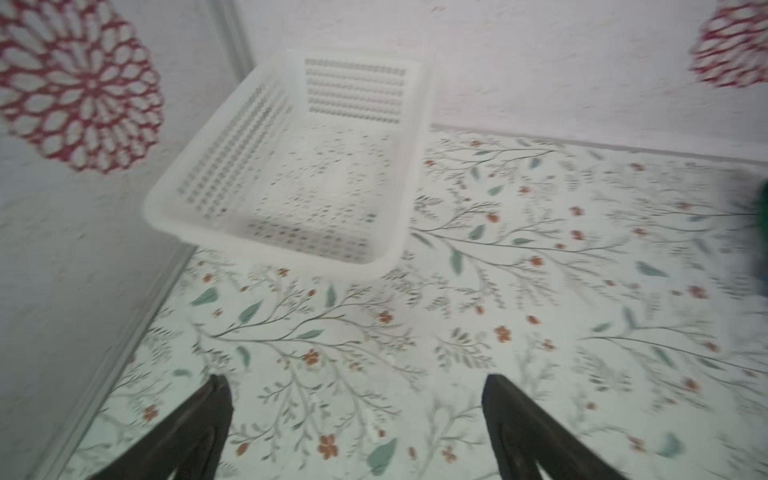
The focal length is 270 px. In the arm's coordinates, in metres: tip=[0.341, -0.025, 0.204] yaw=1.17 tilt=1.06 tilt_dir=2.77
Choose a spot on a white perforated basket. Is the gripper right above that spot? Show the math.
White perforated basket: pixel (289, 185)
Going straight down, the gripper lands at: (369, 419)
Error right in the picture ≈ -0.116 m
Error up in the picture ≈ 0.285 m
Picture right, in the arm's axes = (cos(yaw), sin(yaw)) = (cos(1.17), sin(1.17)) = (0.390, 0.921)
Picture up, in the arm's axes = (-sin(yaw), cos(yaw)) = (-0.921, 0.390)
Move = error right × picture right + error up × picture up = -0.116 × (0.390, 0.921) + 0.285 × (-0.921, 0.390) = (-0.308, 0.004) m
Goal = tip + move = (0.341, -0.025) + (-0.308, 0.004) = (0.033, -0.021) m
Distance to move = √((-0.308)² + 0.004²) = 0.308 m
Lined up (within 0.02 m)? 0.308 ≥ 0.02, so no
